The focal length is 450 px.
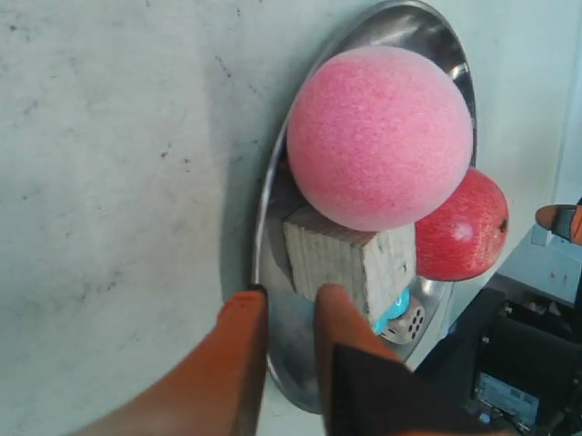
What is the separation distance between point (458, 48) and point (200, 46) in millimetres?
215

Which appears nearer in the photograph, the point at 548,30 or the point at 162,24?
the point at 162,24

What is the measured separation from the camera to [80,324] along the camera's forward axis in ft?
0.514

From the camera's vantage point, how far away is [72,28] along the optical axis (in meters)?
0.138

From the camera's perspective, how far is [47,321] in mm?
148

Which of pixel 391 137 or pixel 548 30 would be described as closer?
pixel 391 137

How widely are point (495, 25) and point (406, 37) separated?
0.189 m

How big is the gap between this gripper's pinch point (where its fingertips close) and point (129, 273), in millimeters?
78

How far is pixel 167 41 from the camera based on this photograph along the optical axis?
16.2 cm

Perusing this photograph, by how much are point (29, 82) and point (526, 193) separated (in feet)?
2.218

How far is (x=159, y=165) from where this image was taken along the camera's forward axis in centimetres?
16.8

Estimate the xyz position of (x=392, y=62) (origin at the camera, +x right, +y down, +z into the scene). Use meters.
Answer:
(0.038, -0.050, 0.165)

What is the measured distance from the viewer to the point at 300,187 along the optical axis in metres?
0.196

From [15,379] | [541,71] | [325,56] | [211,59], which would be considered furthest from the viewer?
[541,71]

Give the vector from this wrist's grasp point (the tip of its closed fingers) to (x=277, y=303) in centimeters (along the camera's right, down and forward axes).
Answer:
(-0.8, 2.4, 11.7)

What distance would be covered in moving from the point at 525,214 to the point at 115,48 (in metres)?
0.679

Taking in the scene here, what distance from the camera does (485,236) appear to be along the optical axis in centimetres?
26.2

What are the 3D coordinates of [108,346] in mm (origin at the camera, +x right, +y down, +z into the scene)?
(-67, 55, 167)

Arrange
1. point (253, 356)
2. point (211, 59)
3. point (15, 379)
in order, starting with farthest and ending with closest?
point (211, 59), point (15, 379), point (253, 356)

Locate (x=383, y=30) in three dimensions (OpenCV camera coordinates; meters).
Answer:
(0.054, -0.096, 0.259)

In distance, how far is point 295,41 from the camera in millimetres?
211

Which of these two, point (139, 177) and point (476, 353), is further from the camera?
point (476, 353)

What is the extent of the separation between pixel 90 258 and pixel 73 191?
2.4cm

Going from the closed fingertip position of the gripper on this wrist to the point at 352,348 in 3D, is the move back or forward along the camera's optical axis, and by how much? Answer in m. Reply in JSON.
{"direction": "back", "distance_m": 0.036}

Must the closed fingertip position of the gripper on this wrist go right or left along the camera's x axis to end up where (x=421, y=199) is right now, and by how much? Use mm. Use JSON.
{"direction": "right", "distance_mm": 49}

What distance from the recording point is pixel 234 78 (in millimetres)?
188

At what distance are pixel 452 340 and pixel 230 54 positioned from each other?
40.5 centimetres
